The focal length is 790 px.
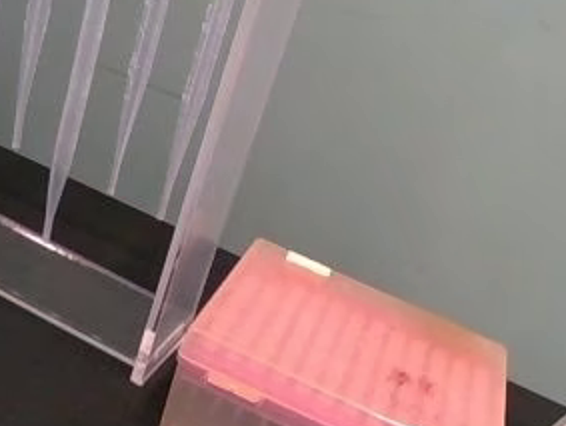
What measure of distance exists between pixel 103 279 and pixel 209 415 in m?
0.109

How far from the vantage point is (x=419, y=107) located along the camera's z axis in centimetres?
67.6

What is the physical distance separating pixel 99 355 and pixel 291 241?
0.448 m

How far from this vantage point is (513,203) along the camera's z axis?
683mm

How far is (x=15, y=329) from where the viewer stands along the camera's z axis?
322 mm

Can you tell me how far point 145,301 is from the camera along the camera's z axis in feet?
1.182

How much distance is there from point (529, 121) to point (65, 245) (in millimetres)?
417

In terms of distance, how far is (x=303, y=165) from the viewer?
2.391 feet

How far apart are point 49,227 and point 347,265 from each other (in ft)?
1.493

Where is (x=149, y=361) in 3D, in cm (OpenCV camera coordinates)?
(-5.4, 6.0, 31.5)

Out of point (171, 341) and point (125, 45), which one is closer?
point (171, 341)

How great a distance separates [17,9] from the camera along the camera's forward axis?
756 millimetres

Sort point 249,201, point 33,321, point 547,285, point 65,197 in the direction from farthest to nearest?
point 249,201
point 547,285
point 65,197
point 33,321

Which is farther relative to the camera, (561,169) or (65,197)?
(561,169)

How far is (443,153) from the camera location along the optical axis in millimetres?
685

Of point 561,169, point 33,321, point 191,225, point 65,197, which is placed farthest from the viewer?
point 561,169

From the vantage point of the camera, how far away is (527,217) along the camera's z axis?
683 millimetres

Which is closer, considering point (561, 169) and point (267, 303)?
point (267, 303)

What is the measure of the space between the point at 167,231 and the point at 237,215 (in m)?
0.341

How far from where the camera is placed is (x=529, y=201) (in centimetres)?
67.7

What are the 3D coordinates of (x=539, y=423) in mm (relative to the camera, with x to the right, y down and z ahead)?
(128, 105, 397)

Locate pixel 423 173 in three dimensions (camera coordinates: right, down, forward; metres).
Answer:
(0.122, -0.035, 0.698)

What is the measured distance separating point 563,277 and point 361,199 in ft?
0.617
